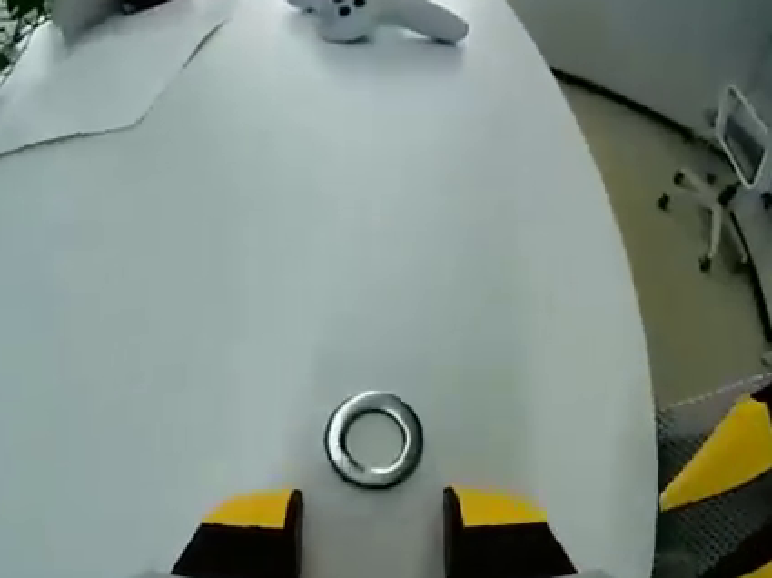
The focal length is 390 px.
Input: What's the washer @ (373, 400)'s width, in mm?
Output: 35 mm.
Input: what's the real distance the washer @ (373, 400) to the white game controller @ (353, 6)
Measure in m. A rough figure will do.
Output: 0.30 m.
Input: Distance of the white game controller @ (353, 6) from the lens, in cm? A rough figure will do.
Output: 23 cm.
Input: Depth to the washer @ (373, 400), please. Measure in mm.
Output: 143 mm.
